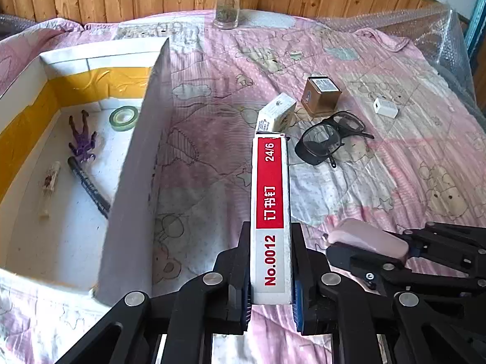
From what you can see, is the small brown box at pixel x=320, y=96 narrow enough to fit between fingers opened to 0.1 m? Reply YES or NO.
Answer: YES
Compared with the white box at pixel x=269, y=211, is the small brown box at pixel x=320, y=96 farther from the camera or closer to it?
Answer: Farther
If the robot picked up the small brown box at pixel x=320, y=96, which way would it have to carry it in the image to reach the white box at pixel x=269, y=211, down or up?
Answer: Down
